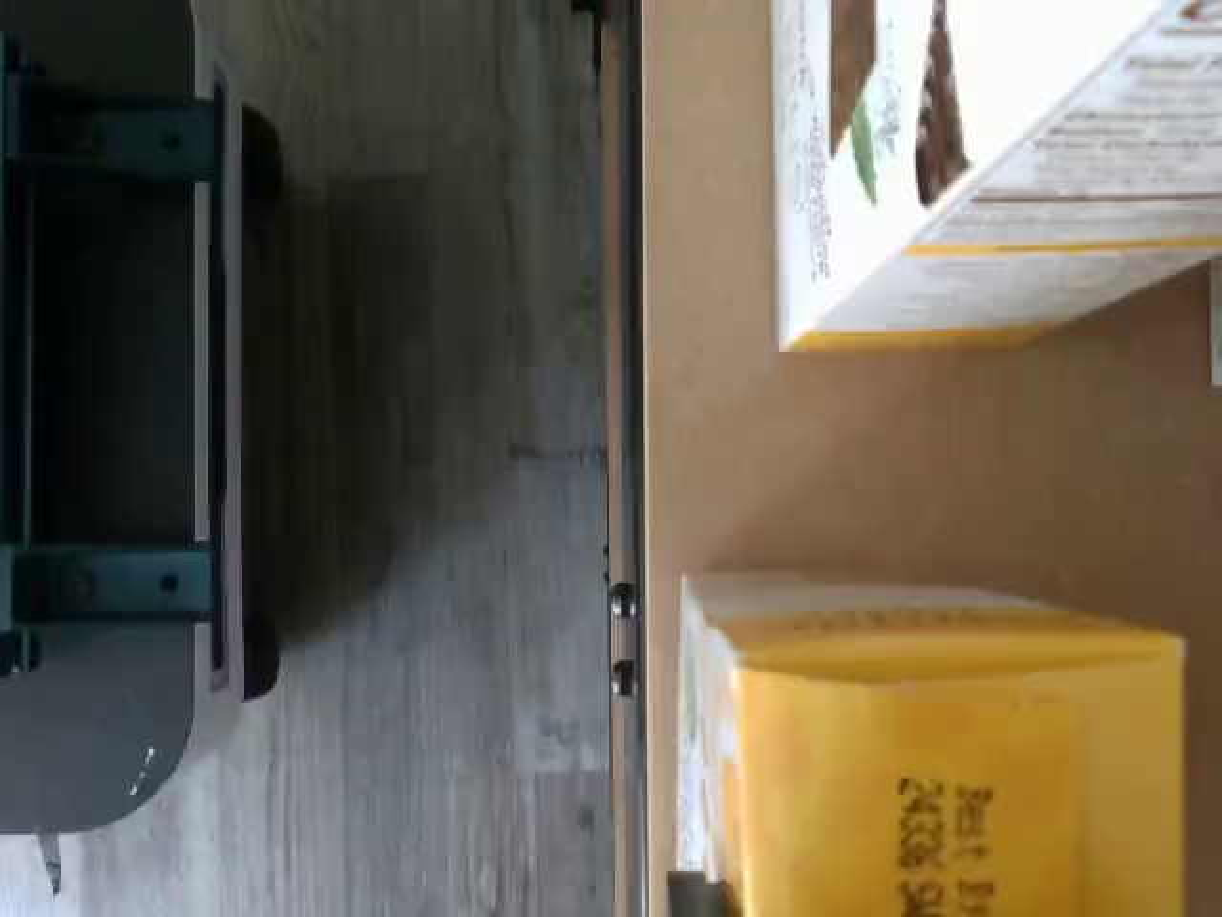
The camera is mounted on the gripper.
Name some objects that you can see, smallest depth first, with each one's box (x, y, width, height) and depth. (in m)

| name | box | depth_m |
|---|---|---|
| white cardboard box | [773, 0, 449, 350] | 0.126 |
| dark gray cart | [0, 0, 279, 835] | 0.619 |

